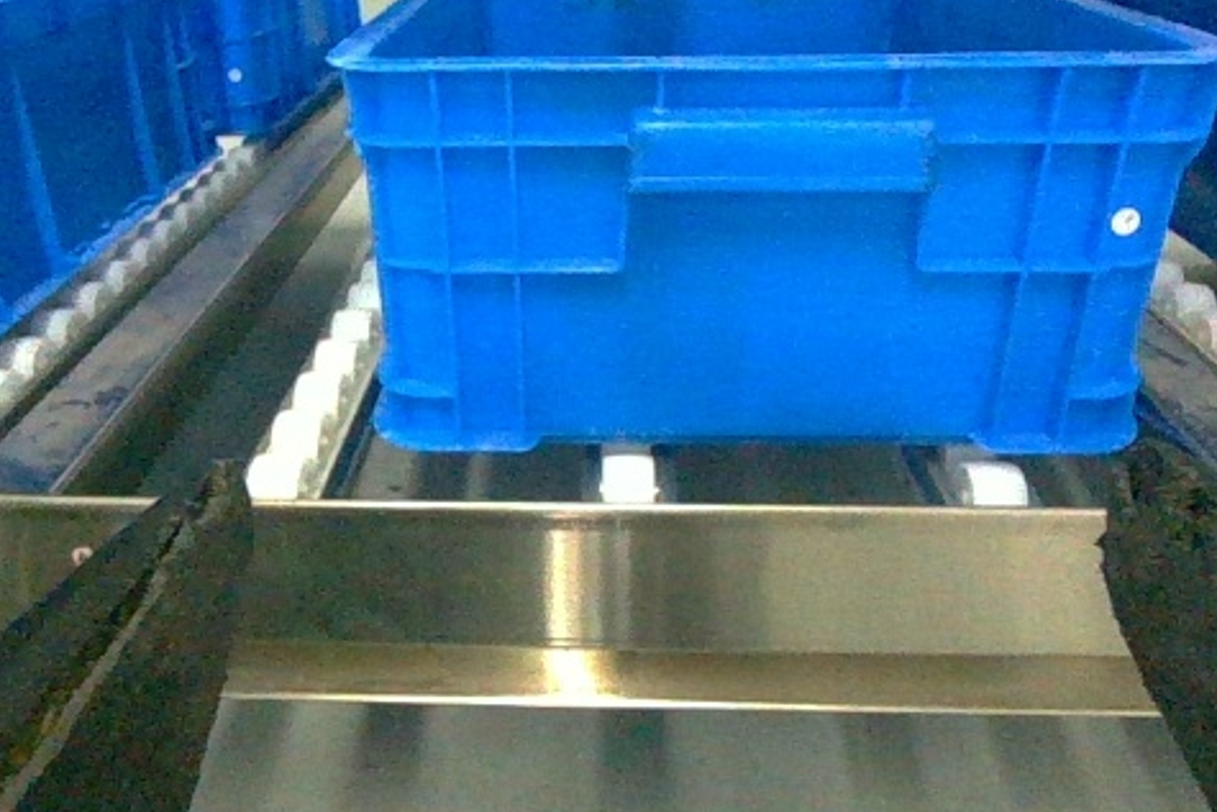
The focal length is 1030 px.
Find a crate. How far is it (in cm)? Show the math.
Position in the image: (695, 203)
Endpoints: (372, 192), (1174, 192)
Span in the image = 1174 - 372 = 802 px
True span ≈ 29.4 cm
Distance from the camera = focal length · true span / span in the image = 1030 · 29.4 / 802 = 37.8 cm
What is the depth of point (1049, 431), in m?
0.419
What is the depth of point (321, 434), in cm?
48.6
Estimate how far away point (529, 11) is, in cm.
75.9
